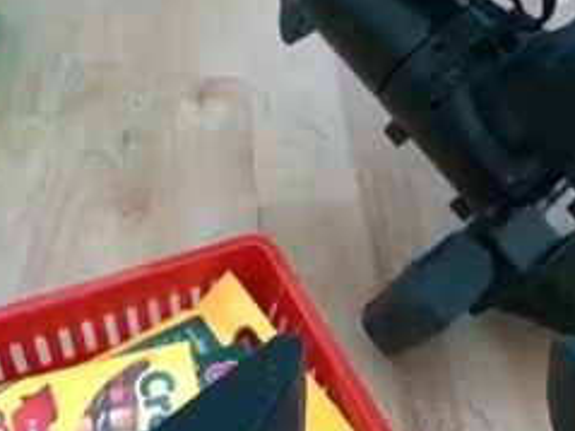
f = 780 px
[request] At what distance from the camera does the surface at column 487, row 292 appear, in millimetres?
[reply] It's 274 mm away.
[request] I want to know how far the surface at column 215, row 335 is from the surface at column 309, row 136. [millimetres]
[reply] 164 mm
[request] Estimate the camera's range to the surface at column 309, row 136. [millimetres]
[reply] It's about 387 mm away.
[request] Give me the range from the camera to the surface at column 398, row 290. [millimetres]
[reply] Roughly 268 mm.
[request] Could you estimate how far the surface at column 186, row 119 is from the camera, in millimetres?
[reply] It's roughly 391 mm from the lens.
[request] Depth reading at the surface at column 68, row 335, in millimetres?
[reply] Roughly 244 mm from the viewpoint.
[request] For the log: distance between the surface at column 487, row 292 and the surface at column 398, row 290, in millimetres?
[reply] Approximately 34 mm.
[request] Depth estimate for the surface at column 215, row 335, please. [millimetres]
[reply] Looks like 246 mm.
